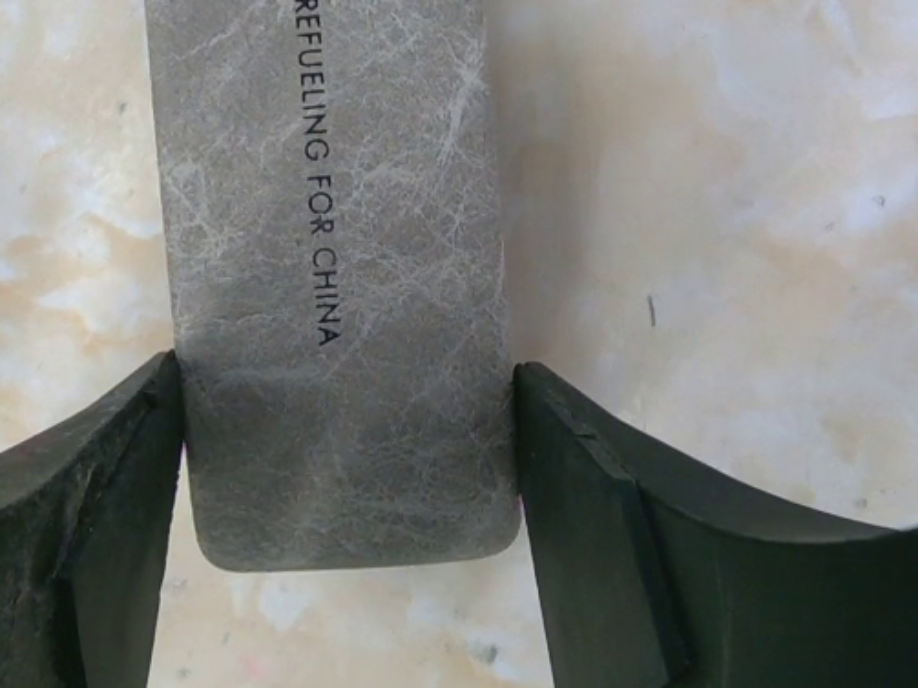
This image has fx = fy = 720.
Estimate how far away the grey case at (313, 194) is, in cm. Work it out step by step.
True size ≈ 6.3 cm
Endpoints: (164, 207), (495, 179)
Apparent size = √((495 - 164)² + (207 - 179)²) = 332 px
Distance = focal length × true size / apparent size = 720 × 6.3 / 332 = 13.7 cm
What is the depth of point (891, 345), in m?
0.16
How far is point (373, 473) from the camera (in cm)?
13.5
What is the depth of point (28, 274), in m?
0.19
